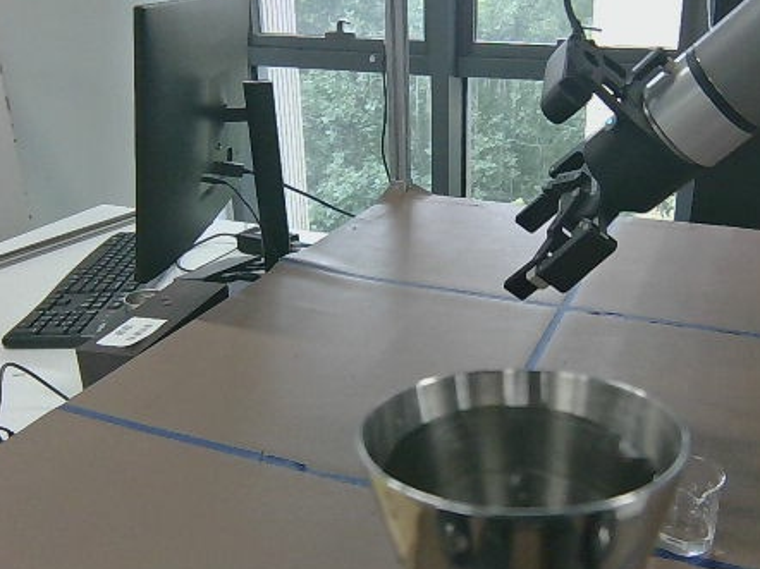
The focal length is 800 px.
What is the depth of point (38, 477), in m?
0.660
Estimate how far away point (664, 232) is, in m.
1.252
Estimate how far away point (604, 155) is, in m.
0.567
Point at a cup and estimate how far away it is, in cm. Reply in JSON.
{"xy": [688, 525], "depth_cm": 59.9}
